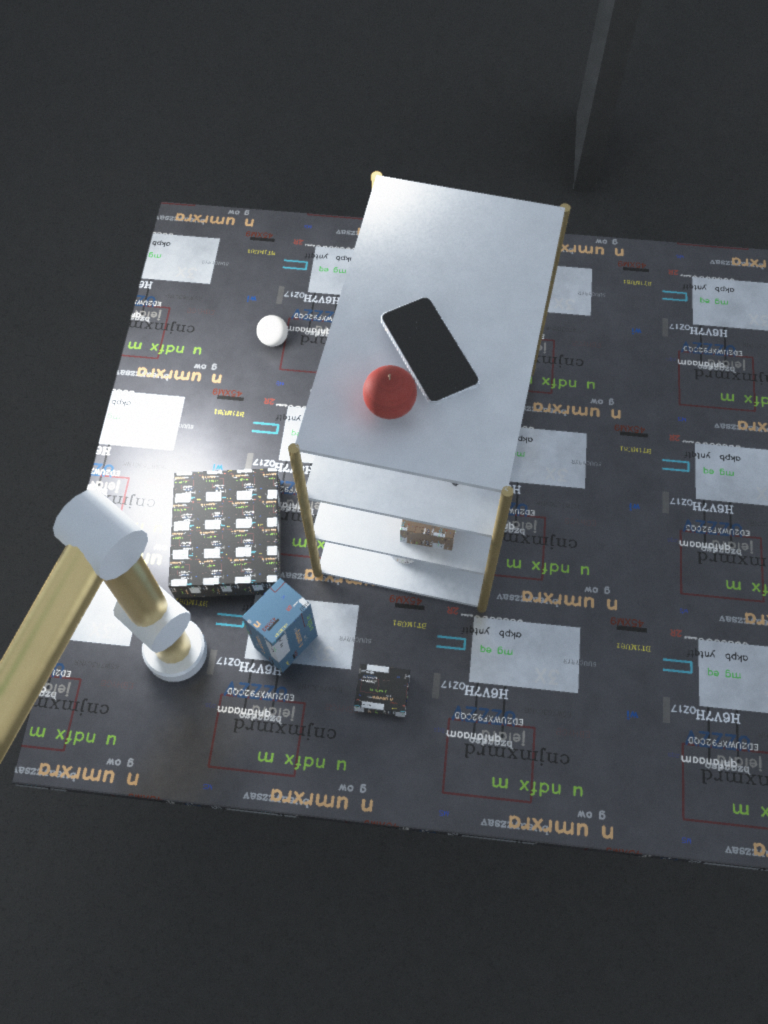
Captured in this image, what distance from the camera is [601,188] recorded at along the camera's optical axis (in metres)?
3.07

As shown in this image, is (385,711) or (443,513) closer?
(443,513)

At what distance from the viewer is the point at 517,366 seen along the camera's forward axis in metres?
1.39

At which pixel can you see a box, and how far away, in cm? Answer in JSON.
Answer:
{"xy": [382, 690], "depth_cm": 162.8}

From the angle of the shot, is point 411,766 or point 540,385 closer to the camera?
point 411,766

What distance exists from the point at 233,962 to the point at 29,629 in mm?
1280

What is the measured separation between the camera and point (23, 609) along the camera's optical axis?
2.54 meters

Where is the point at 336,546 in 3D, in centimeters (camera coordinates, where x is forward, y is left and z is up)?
(175.5, 8.1, -5.9)

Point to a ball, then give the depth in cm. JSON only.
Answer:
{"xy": [272, 330], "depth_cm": 188.9}

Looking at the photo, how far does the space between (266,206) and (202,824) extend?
1769 mm

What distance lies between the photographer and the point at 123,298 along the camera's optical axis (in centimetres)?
292.8

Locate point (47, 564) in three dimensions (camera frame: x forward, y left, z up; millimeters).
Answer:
(2589, 842, -131)

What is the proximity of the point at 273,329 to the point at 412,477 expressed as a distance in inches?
21.69

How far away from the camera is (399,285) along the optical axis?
1.45m

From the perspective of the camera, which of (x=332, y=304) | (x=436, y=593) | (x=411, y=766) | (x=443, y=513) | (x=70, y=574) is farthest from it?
(x=332, y=304)

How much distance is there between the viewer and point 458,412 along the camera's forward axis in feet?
4.47

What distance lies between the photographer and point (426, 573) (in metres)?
1.73

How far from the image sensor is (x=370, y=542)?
160.0cm

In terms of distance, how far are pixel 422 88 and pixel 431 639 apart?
2.19 metres
